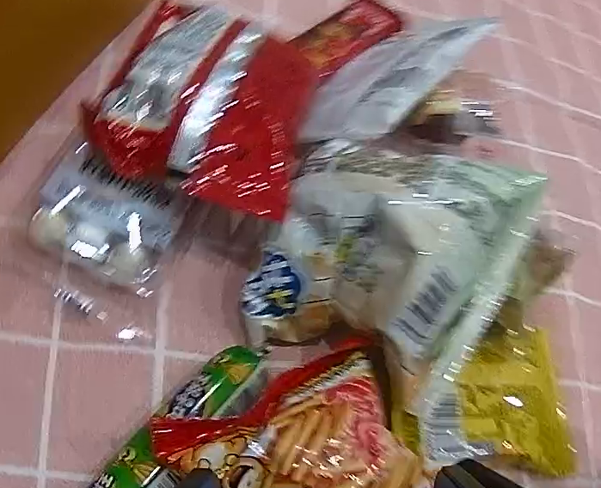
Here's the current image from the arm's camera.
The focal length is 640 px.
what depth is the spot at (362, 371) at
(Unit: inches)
8.2 in
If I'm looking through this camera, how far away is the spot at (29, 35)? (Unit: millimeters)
205 mm
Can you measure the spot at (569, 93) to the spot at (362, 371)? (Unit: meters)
0.277 m
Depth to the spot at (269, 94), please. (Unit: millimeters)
241 mm
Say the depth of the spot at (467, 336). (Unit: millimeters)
214 mm
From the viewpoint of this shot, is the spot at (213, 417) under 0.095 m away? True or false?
False
